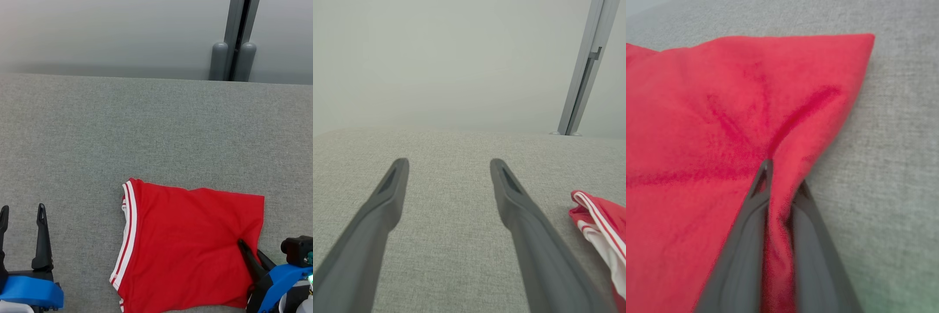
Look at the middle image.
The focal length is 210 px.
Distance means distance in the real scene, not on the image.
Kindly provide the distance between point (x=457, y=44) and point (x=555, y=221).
56.2 cm.
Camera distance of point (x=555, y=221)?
23.1 cm.
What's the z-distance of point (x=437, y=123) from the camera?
75.4 cm.
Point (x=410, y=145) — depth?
37.1 cm.
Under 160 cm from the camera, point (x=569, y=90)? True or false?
True.
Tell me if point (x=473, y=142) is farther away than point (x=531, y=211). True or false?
True.
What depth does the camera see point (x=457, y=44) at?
60.9 cm.
